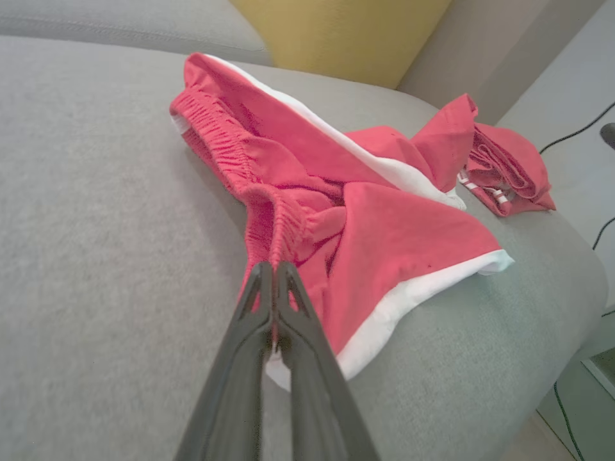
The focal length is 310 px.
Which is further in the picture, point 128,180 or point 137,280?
point 128,180

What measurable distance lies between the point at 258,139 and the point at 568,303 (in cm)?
39.6

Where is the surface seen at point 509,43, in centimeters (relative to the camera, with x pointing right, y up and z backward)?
(40.1, 37.2, -66.3)

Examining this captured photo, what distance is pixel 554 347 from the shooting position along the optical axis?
31.0 centimetres

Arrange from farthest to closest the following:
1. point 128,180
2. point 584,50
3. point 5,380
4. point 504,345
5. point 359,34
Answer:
point 584,50, point 359,34, point 504,345, point 128,180, point 5,380

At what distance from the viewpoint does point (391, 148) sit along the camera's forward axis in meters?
0.256

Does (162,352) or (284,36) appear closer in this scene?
(162,352)

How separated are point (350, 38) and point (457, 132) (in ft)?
1.472

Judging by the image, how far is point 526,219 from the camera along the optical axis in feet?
1.465

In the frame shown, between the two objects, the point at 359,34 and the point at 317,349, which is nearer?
the point at 317,349

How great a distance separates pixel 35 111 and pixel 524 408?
42.1 cm

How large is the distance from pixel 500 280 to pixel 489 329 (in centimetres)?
7.1

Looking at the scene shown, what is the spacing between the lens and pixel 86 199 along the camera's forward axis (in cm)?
16.7

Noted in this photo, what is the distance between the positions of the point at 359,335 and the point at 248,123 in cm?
15.0

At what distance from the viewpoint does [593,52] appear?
712 mm

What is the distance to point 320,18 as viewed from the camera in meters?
0.597

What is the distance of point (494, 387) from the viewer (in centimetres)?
24.1

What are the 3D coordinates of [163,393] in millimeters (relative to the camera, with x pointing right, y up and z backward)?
(-64, -73, -130)

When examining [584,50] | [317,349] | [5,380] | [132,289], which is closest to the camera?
[317,349]

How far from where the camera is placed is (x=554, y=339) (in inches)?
12.48

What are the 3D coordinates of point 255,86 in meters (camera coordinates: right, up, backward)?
(-0.034, 0.093, -0.203)

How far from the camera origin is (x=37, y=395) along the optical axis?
10.7 cm

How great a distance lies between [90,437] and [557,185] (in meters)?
1.017
